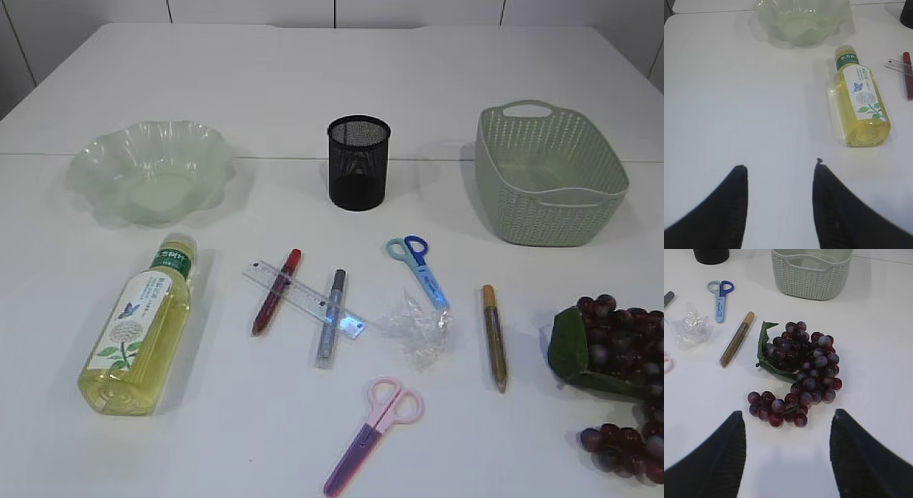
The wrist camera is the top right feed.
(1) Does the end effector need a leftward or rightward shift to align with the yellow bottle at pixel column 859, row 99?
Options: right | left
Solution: right
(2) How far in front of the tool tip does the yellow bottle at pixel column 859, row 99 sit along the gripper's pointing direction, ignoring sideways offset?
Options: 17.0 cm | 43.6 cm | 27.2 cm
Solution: 27.2 cm
